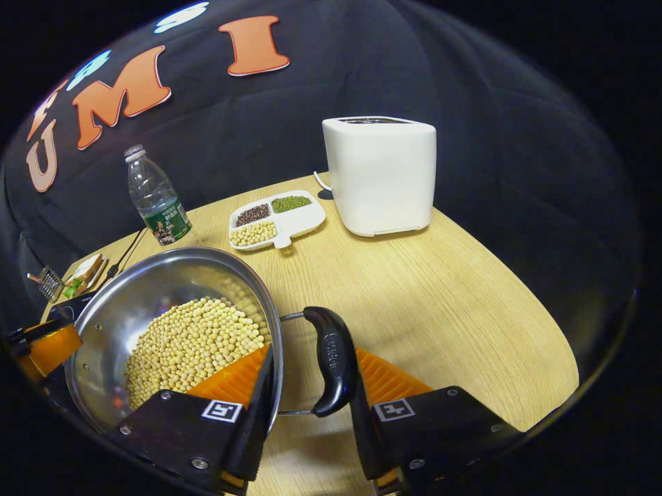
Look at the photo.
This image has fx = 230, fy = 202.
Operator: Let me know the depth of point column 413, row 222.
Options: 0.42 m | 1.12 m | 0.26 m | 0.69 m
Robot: 0.26 m
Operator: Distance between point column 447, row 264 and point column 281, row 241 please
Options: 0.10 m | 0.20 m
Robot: 0.20 m
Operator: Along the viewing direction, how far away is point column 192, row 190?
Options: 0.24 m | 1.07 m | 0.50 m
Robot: 0.50 m
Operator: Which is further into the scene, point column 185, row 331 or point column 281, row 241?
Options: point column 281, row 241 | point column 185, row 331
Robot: point column 281, row 241
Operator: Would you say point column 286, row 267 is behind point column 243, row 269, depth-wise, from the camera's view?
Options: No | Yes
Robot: Yes
